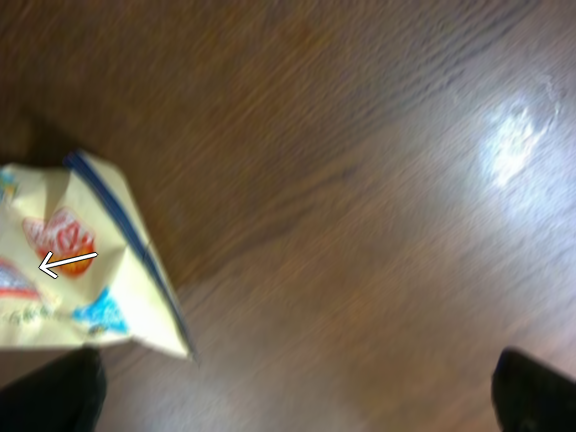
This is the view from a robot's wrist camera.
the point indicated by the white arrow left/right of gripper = Left.
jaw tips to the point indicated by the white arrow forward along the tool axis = 0.092 meters.
